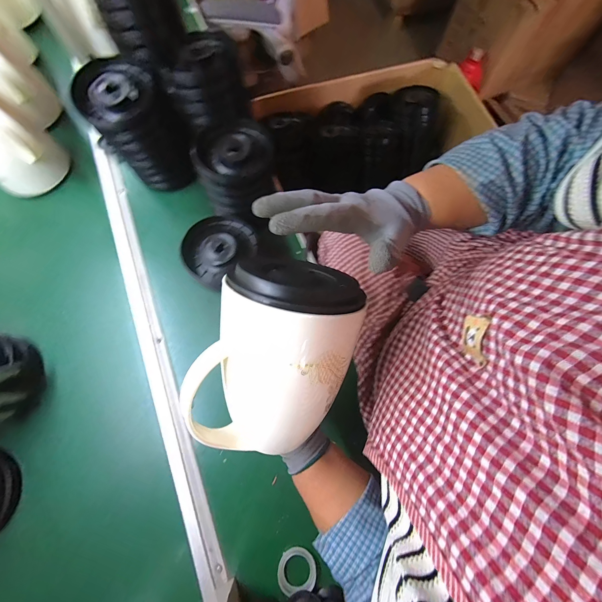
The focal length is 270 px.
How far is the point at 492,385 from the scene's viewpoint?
8.42 inches

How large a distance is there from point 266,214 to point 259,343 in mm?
135

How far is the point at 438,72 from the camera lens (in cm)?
87.7

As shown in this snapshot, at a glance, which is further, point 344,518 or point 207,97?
point 207,97

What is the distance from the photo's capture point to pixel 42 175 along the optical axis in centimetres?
56.8

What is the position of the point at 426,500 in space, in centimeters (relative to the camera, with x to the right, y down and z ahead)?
(9.5, 15.1, 20.4)

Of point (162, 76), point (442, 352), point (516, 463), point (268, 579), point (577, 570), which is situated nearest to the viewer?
point (577, 570)

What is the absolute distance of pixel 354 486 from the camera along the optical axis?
33.2cm

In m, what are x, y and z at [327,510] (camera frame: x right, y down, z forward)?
(0.032, 0.252, 0.324)

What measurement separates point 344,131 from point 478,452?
88.0cm

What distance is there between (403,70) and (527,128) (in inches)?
32.96

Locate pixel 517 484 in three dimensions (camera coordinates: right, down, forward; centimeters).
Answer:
(13.0, 11.1, 16.2)

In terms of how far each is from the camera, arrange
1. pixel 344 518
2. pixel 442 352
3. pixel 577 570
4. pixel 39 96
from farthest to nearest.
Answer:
1. pixel 39 96
2. pixel 344 518
3. pixel 442 352
4. pixel 577 570

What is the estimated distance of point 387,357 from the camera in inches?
13.86

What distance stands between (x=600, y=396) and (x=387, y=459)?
0.168 m

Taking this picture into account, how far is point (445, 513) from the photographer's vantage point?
19.0 centimetres

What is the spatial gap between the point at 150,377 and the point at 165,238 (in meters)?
0.299

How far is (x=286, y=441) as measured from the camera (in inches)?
12.15

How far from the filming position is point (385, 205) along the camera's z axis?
0.264 meters

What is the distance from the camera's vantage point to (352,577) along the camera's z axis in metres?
0.292

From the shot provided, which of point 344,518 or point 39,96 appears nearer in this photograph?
point 344,518

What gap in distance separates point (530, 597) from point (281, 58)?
1.477 metres

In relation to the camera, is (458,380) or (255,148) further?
(255,148)
